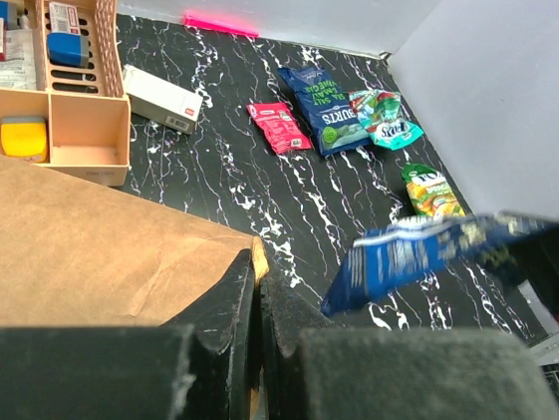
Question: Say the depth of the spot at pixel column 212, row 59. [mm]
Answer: 693

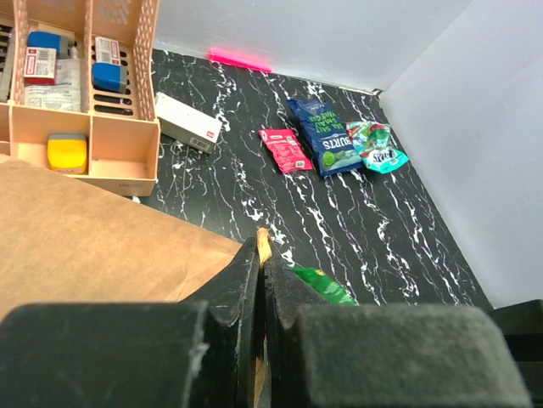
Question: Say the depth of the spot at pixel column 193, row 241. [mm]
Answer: 247

